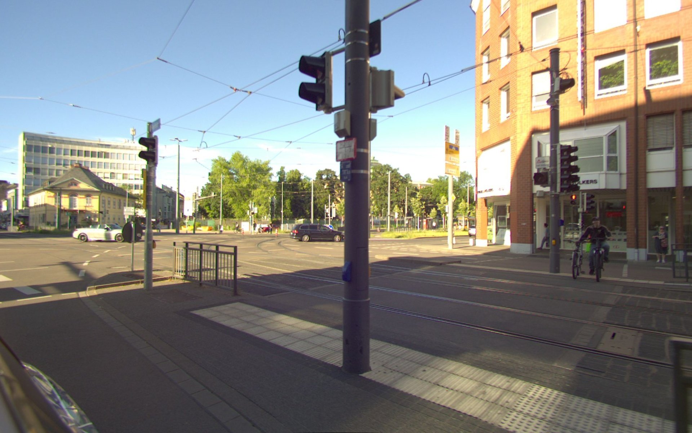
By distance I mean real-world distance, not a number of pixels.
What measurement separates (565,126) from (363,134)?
19.5m

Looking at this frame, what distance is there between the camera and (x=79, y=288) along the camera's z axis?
801cm

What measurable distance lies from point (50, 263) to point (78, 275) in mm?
4182

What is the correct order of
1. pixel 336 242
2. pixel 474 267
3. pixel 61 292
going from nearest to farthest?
pixel 61 292 → pixel 474 267 → pixel 336 242

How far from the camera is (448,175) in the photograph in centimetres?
2199

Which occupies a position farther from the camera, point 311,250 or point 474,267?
point 311,250

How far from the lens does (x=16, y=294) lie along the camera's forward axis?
7.41 metres

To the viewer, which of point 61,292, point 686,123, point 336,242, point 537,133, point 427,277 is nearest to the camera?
point 61,292

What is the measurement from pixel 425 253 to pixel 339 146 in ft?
57.8

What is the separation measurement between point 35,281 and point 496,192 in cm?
2146

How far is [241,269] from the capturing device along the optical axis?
1155cm

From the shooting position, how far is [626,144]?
1724 centimetres

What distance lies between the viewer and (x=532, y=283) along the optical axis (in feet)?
29.8

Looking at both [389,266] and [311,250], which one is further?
[311,250]

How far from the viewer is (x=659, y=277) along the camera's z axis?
429 inches

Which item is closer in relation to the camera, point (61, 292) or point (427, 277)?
point (61, 292)

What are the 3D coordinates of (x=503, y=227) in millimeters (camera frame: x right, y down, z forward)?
(12839, 940, 28297)

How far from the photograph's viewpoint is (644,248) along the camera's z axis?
16549 millimetres

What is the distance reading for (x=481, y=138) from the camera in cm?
2442

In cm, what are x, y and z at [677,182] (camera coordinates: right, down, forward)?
(1498, -140, 1598)

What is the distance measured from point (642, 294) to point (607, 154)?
12.2m

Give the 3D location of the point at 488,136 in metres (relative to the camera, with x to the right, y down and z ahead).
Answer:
(9.72, -5.03, 23.62)

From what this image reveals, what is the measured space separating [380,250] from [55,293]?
54.9 ft
